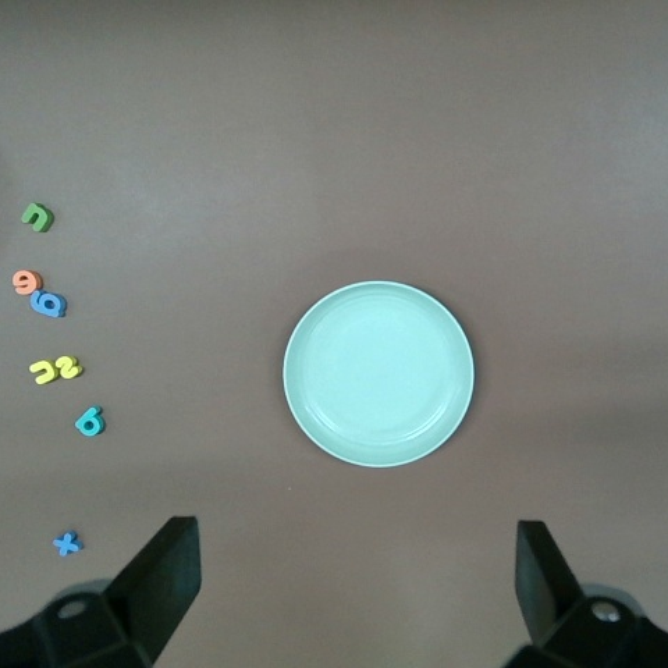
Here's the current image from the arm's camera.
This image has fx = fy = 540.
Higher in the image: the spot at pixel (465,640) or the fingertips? In the image, the fingertips appear higher than the spot at pixel (465,640).
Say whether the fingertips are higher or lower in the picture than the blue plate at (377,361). In the picture, the fingertips appear lower than the blue plate at (377,361).
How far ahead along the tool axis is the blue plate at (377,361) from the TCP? 41.7 cm along the approach axis.
